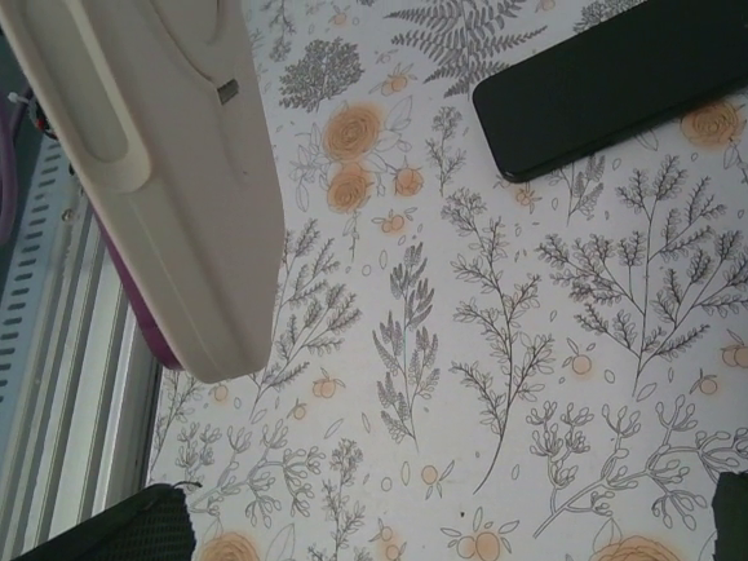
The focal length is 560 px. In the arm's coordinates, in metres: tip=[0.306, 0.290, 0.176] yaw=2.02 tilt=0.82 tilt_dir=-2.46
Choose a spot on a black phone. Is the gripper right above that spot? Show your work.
Black phone: pixel (680, 51)
Where the gripper would land: (552, 516)
Error right in the image: about 0.082 m
Error up in the image: about 0.225 m
Image right, in the arm's axes = (cos(yaw), sin(yaw)) = (cos(2.02), sin(2.02)) = (-0.434, 0.901)
Image up, in the arm's axes = (-sin(yaw), cos(yaw)) = (-0.901, -0.434)
Move = error right * image right + error up * image up = 0.082 * (-0.434, 0.901) + 0.225 * (-0.901, -0.434) = (-0.238, -0.024) m
Goal = tip + move = (0.306, 0.290) + (-0.238, -0.024) = (0.068, 0.266) m
Length of the move = sqrt((-0.238)^2 + (-0.024)^2) = 0.239 m
Lined up (within 0.02 m)? 0.239 >= 0.02, so no
